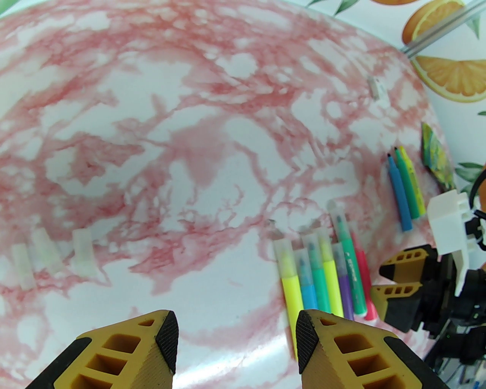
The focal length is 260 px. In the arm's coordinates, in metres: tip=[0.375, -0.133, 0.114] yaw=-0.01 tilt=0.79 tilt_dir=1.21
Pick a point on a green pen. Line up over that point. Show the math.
Green pen: at (340, 223)
Going straight down, the gripper lands at: (176, 287)
Error right in the image ≈ 0.165 m
Error up in the image ≈ 0.058 m
Image right, in the arm's axes = (cos(yaw), sin(yaw)) = (cos(-0.01), sin(-0.01)) = (1.000, -0.010)
Image up, in the arm's axes = (-sin(yaw), cos(yaw)) = (0.010, 1.000)
Move = error right × image right + error up × image up = 0.165 × (1.000, -0.010) + 0.058 × (0.010, 1.000) = (0.166, 0.056) m
Goal = tip + move = (0.375, -0.133) + (0.166, 0.056) = (0.541, -0.077) m
Distance to move = √(0.166² + 0.056²) = 0.175 m
Lined up before the move (within 0.02 m)? 0.175 ≥ 0.02, so no
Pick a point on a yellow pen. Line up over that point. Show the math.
Yellow pen: at (420, 204)
Going straight down, the gripper lands at: (176, 287)
Error right in the image ≈ 0.365 m
Error up in the image ≈ 0.090 m
Image right, in the arm's axes = (cos(yaw), sin(yaw)) = (cos(-0.01), sin(-0.01)) = (1.000, -0.010)
Image up, in the arm's axes = (-sin(yaw), cos(yaw)) = (0.010, 1.000)
Move = error right × image right + error up × image up = 0.365 × (1.000, -0.010) + 0.090 × (0.010, 1.000) = (0.366, 0.086) m
Goal = tip + move = (0.375, -0.133) + (0.366, 0.086) = (0.741, -0.047) m
Distance to move = √(0.366² + 0.086²) = 0.376 m
Lined up before the move (within 0.02 m)? 0.376 ≥ 0.02, so no
